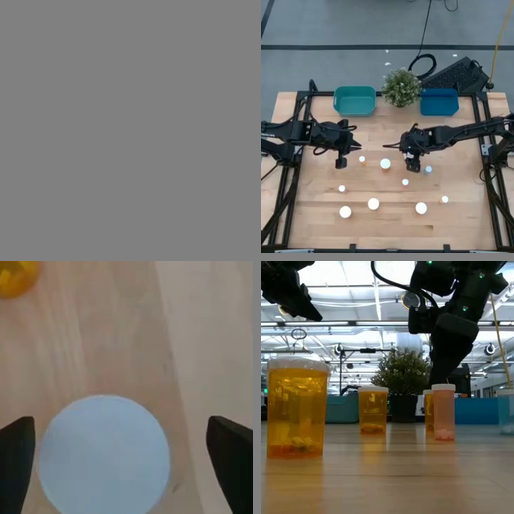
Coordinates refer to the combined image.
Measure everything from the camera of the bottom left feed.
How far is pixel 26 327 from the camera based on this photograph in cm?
17.2

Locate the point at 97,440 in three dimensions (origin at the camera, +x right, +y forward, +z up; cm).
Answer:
(-1.0, 11.0, -1.8)

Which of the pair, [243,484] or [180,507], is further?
[180,507]

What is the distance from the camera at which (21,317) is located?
17.2 centimetres

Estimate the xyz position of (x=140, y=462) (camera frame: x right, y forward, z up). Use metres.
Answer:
(0.004, 0.111, -0.025)

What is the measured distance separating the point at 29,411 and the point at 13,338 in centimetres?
4.1

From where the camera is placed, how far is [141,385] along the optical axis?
0.179m

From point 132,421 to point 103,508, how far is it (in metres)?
0.030

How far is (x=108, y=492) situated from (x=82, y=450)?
0.64 inches

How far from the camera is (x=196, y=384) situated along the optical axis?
0.183 m

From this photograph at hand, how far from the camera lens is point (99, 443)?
0.110 m

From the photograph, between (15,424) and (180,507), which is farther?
(180,507)

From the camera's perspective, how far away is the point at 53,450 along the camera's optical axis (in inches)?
4.27

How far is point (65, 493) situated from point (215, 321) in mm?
126

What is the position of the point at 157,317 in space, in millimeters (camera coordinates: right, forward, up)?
(16, 182, 39)

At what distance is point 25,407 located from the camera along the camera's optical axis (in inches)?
6.74

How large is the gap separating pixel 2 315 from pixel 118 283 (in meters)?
0.067

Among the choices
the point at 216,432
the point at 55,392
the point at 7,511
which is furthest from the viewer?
the point at 55,392

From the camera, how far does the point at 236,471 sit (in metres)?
0.093

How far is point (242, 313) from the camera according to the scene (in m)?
0.188

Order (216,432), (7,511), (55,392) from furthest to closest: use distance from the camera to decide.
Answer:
(55,392)
(216,432)
(7,511)

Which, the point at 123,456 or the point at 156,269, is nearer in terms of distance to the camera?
the point at 123,456

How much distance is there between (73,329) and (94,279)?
31 millimetres
